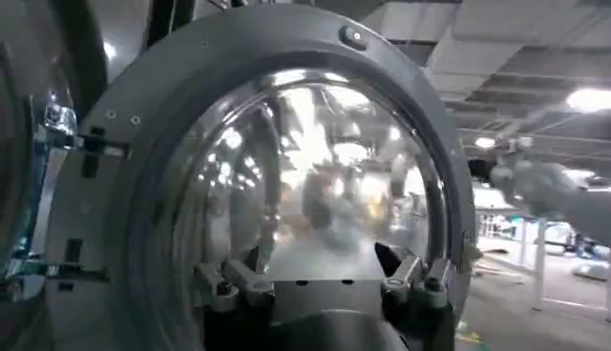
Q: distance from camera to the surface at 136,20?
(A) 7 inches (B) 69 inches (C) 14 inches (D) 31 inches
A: C
